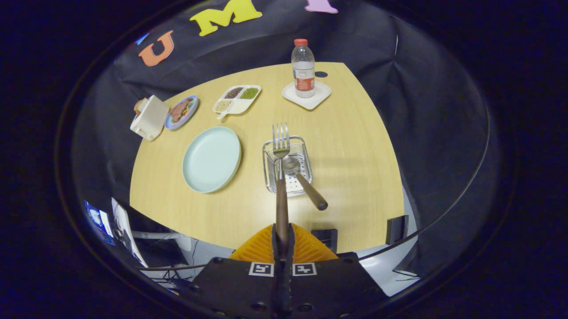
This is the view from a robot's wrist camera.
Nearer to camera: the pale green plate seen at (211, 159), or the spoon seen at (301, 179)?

The spoon

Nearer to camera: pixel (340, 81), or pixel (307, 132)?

Pixel (307, 132)

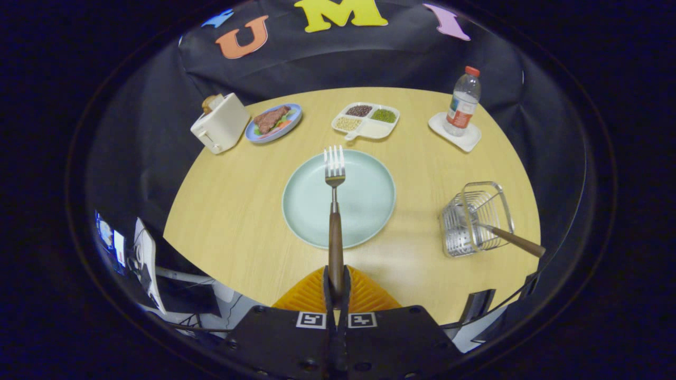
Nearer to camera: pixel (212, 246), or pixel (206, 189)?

Pixel (212, 246)

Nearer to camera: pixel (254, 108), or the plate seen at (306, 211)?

The plate seen at (306, 211)

